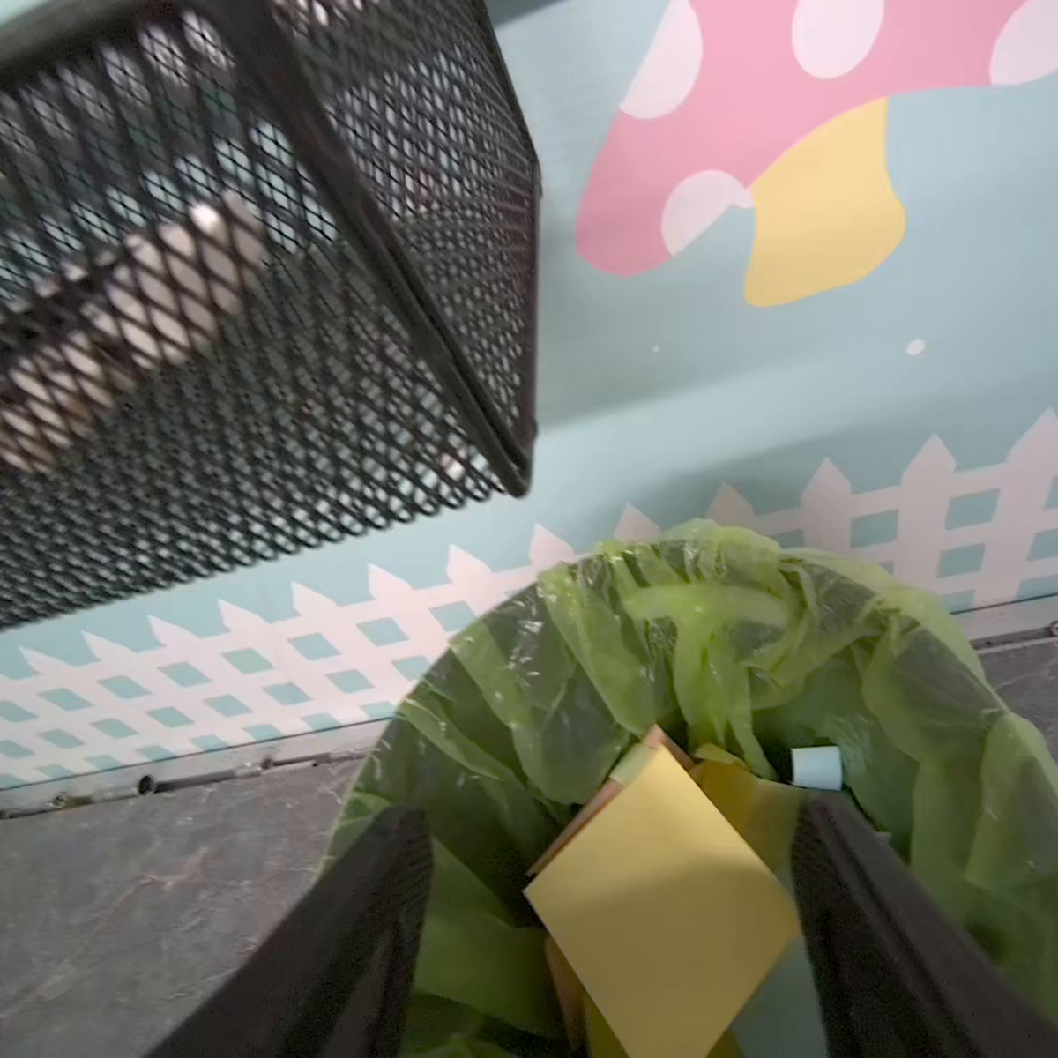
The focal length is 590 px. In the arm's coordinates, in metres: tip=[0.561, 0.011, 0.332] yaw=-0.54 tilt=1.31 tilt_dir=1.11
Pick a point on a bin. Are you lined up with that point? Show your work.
Bin: at (741, 560)
Where the gripper would land if lowered vertically: below the picture
Gap right in the picture ~ 0.030 m
Gap up in the picture ~ 0.106 m
Picture right, in the arm's axes = (cos(yaw), sin(yaw)) = (cos(-0.54), sin(-0.54)) = (0.858, -0.514)
Picture up, in the arm's axes = (-sin(yaw), cos(yaw)) = (0.514, 0.858)
Move = gap right * picture right + gap up * picture up = 0.030 * (0.858, -0.514) + 0.106 * (0.514, 0.858) = (0.080, 0.076) m
Goal = tip + move = (0.561, 0.011) + (0.080, 0.076) = (0.641, 0.087) m
Distance to move = sqrt(0.080**2 + 0.076**2) = 0.110 m
Lined up (within 0.02 m)? 0.110 >= 0.02, so no
